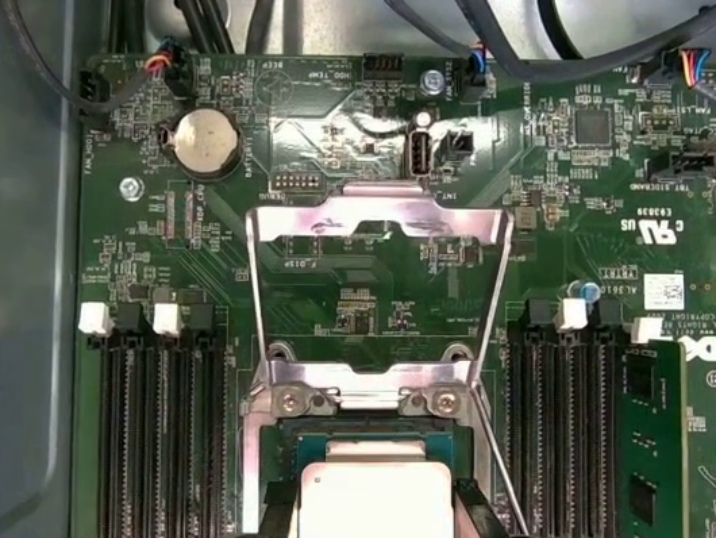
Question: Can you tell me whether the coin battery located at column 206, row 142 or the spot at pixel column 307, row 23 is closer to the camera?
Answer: the coin battery located at column 206, row 142

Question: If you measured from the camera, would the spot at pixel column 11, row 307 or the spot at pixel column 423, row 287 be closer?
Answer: the spot at pixel column 11, row 307

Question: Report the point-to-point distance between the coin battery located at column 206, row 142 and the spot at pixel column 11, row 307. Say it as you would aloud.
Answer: seven centimetres

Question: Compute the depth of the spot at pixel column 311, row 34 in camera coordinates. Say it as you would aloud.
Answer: nineteen centimetres

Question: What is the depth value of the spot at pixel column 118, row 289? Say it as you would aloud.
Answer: sixteen centimetres

